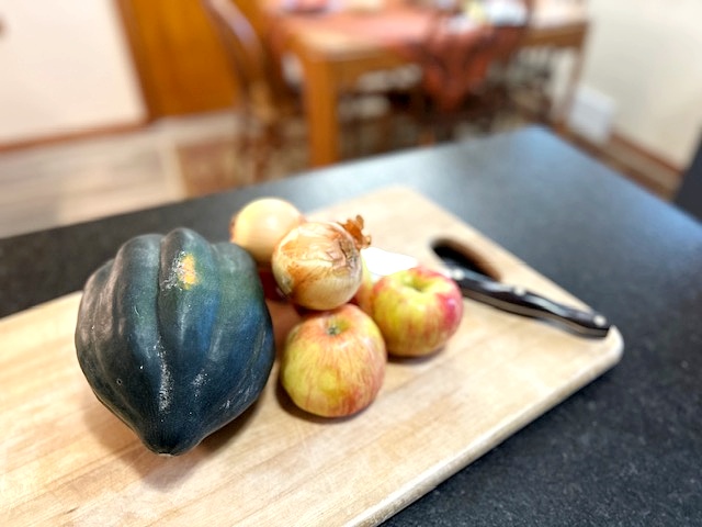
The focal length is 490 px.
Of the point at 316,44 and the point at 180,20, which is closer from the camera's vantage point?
the point at 316,44

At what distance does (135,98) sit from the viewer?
2727mm

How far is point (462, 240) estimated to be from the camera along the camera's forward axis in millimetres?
740

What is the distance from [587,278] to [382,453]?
0.43m

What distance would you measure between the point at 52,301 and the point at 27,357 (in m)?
0.11

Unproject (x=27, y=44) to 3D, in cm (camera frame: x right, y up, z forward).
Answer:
(-158, 107, 238)

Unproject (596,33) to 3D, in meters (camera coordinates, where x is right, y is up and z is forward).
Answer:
(1.25, 1.17, 2.47)

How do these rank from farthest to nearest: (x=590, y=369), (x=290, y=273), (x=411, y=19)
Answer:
1. (x=411, y=19)
2. (x=590, y=369)
3. (x=290, y=273)

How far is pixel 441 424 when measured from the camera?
1.64 ft

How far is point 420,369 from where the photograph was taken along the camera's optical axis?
0.55 metres

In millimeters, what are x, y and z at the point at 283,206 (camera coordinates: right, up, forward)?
(-77, 64, 553)

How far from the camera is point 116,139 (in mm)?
2705

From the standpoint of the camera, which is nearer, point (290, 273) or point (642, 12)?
point (290, 273)

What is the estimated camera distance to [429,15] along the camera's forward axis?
2.03m

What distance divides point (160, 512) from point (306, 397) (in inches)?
6.2

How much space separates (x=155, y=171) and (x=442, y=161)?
1894 mm

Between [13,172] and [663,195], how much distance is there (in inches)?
121

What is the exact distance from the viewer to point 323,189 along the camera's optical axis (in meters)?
0.88

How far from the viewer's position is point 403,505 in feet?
1.46

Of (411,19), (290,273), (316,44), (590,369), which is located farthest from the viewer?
(411,19)

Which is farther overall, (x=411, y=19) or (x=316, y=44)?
(x=411, y=19)

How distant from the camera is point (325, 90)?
1745 mm

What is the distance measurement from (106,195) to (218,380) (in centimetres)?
215
